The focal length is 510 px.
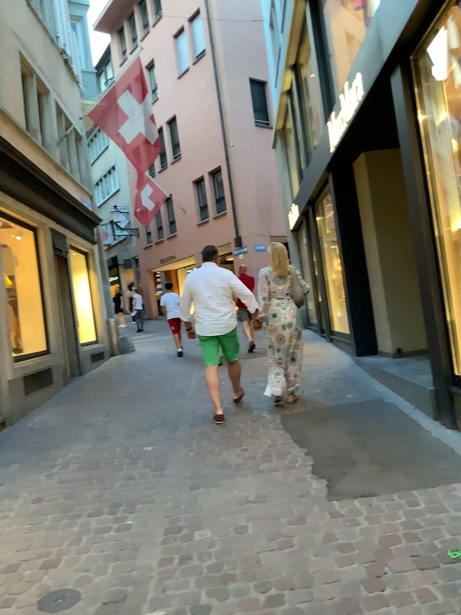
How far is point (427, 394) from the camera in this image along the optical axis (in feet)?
13.6

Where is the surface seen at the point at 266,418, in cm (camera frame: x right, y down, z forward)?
(36, 112, 490)

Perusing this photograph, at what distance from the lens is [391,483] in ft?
10.1

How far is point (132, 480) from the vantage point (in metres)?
3.73

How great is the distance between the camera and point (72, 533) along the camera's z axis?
117 inches

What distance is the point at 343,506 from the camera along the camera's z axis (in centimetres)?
285

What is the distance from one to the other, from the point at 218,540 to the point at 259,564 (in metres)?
0.34

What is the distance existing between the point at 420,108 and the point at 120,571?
3728mm

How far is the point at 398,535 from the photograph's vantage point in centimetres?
247

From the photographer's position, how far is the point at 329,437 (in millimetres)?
4070

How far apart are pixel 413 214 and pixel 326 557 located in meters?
2.57

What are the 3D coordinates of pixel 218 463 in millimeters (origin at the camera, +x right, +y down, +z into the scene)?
(-83, 1232, 3863)

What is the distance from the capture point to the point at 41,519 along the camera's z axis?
3221 mm

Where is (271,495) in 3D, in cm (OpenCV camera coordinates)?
(26, 120, 316)

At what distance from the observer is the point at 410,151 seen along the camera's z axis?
395cm
